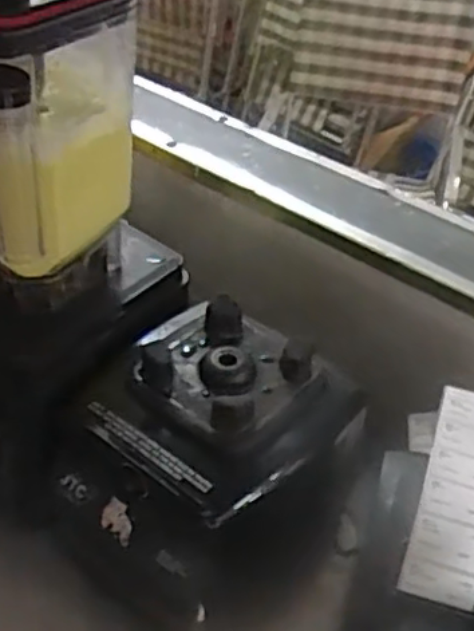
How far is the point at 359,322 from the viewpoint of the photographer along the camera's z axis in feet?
2.58

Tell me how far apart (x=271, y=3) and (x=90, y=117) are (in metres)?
2.33

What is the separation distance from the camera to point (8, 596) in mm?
654

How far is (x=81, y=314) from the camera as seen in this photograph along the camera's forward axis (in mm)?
657

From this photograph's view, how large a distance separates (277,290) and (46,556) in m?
0.36

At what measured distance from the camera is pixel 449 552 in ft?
1.73

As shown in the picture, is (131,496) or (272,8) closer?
(131,496)

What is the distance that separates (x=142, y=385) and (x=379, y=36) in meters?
1.85

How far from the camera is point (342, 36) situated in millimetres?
2256

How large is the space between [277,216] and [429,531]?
14.70 inches

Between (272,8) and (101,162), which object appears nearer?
(101,162)

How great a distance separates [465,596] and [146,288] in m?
0.35

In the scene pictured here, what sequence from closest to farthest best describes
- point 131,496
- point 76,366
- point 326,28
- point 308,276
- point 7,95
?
point 7,95 < point 131,496 < point 76,366 < point 308,276 < point 326,28

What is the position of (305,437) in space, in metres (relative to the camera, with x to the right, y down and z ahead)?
(0.052, 0.092, 0.581)

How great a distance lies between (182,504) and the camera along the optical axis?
1.832 ft

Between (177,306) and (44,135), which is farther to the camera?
(177,306)

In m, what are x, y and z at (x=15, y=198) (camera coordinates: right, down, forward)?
(-0.154, -0.080, 0.552)

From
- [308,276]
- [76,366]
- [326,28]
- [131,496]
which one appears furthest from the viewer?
[326,28]

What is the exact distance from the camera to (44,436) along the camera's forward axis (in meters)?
0.63

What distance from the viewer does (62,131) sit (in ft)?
1.91

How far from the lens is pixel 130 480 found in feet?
1.89

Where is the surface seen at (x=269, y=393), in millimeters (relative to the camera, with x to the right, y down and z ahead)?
(25, 61, 600)

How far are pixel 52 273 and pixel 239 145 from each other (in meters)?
0.34
